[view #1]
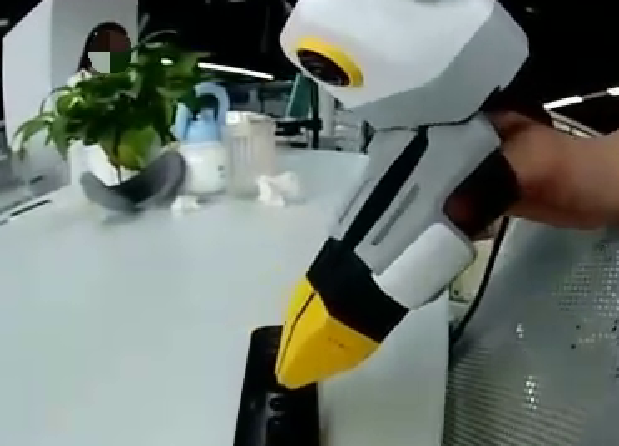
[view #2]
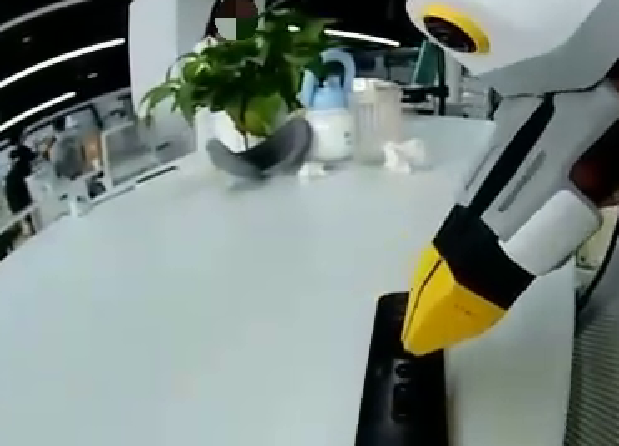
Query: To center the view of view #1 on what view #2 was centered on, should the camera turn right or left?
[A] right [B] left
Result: [B] left
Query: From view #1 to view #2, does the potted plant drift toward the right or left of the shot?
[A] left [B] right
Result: [B] right
